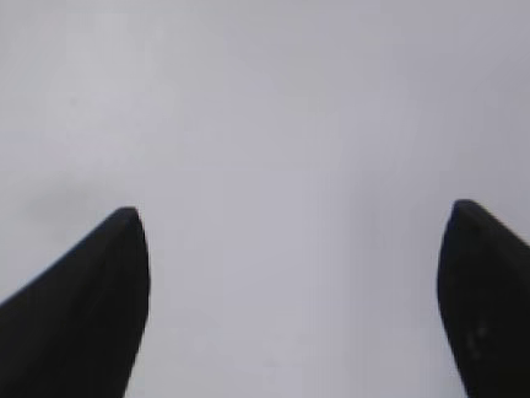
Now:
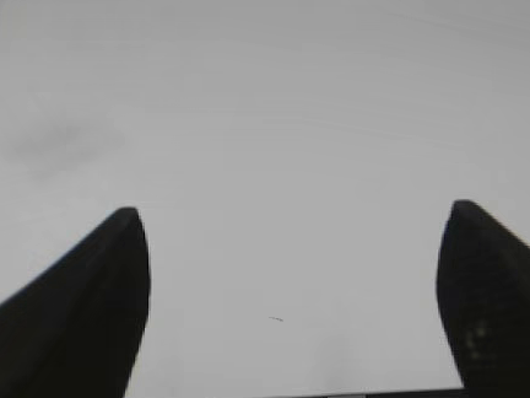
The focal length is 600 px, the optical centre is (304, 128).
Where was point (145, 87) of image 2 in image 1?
[153, 151]
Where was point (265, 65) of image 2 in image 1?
[271, 123]
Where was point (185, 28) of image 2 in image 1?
[188, 80]
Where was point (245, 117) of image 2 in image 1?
[253, 182]
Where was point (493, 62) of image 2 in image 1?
[504, 115]
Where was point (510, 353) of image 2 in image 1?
on the gripper
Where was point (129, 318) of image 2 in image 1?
on the gripper
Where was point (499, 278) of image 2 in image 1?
on the gripper
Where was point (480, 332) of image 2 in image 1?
on the gripper
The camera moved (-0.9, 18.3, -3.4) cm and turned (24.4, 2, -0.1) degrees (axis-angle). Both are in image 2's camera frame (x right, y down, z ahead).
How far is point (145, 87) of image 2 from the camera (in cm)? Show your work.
Match in image 1: (153, 151)
Lens distortion: small
Corrected for the turn = (153, 151) rotated by (-24.4, -2, 0.1) degrees = (111, 430)
Parallax in y = 430 − 87 = 343 px
Pixels from centre = 430 − 128 = 302 px
Depth = (focal length × move down − pixels from centre × move ahead) ÷ parallax = (600 × 18.3 − 302 × (-3.4)) ÷ 343 = (10980 − (-1026.8)) ÷ 343 = 12006.8 ÷ 343 = 35.0 cm
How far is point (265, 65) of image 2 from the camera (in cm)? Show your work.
Match in image 1: (271, 123)
Lens distortion: small
Corrected for the turn = (271, 123) rotated by (-24.4, -2, 0.1) degrees = (245, 394)
Parallax in y = 394 − 65 = 329 px
Pixels from centre = 394 − 128 = 266 px
Depth = (focal length × move down − pixels from centre × move ahead) ÷ parallax = (600 × 18.3 − 266 × (-3.4)) ÷ 329 = (10980 − (-904.4)) ÷ 329 = 11884.4 ÷ 329 = 36.1 cm
